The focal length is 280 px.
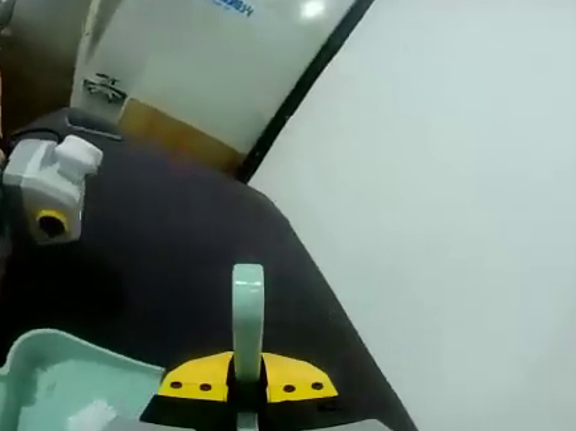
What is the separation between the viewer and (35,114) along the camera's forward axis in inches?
27.47

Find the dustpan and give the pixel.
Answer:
(55, 402)

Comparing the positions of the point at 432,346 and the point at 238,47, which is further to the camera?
the point at 238,47

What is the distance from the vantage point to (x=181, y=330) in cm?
25.2

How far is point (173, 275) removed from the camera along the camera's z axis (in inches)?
12.50

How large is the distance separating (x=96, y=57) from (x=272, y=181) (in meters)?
0.80

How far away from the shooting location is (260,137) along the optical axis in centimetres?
109.6

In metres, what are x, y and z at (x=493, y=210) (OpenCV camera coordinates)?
(0.348, -0.012, 0.380)

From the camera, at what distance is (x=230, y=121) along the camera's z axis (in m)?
1.03

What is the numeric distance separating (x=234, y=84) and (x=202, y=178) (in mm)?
475

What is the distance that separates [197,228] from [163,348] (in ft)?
0.85

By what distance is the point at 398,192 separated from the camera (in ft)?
1.82

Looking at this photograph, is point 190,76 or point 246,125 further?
point 246,125

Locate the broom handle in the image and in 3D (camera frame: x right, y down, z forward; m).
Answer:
(247, 309), at (-0.011, 0.027, 0.077)

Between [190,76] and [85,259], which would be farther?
[190,76]

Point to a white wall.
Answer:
(493, 196)

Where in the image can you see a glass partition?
(214, 11)

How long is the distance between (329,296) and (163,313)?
14.77 inches

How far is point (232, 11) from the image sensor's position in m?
0.79

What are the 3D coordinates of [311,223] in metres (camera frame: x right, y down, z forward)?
(0.061, 0.021, 0.738)

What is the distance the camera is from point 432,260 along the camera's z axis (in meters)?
0.45
